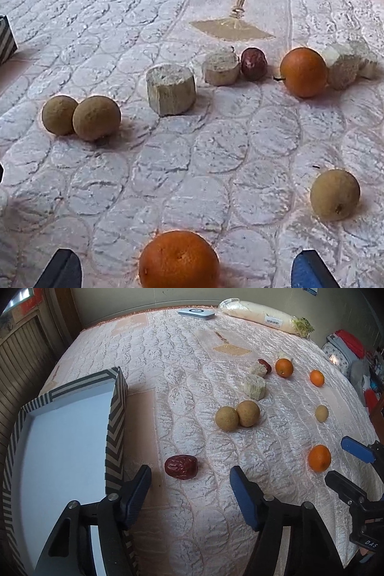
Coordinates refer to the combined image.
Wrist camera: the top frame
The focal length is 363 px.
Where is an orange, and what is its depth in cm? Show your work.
Location: (178, 267)
Opposite edges: (138, 269), (219, 269)
Size in pixels = 219 - 138 = 81 px
True size ~ 3.1 cm
Distance from the camera = focal length * true size / size in pixels = 363 * 3.1 / 81 = 13.9 cm
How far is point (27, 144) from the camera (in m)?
0.213
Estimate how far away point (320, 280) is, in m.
0.085
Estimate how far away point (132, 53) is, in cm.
27.4
